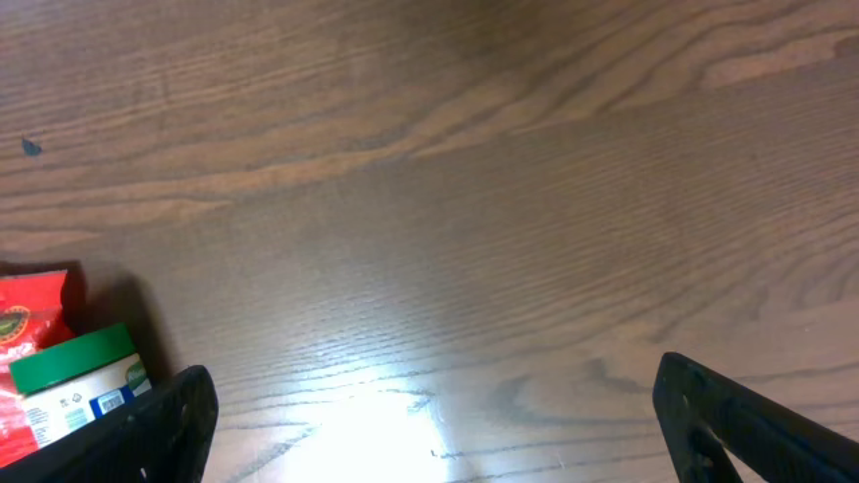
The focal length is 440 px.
<question>If the robot grabbed at the view's centre and missed the barcode at pixel (78, 415), on which side of the barcode at pixel (78, 415) did that attempt land, left or right?
A. left B. right</question>
<answer>B</answer>
<question>After a quarter turn to the left, which edge would the red snack bag at pixel (34, 329) be closer to, the top or bottom?
A. bottom B. top</question>
<answer>A</answer>
<question>Reading the camera's view from left to right, is the gripper reached after the barcode at pixel (78, 415)?
A. yes B. no</question>
<answer>A</answer>
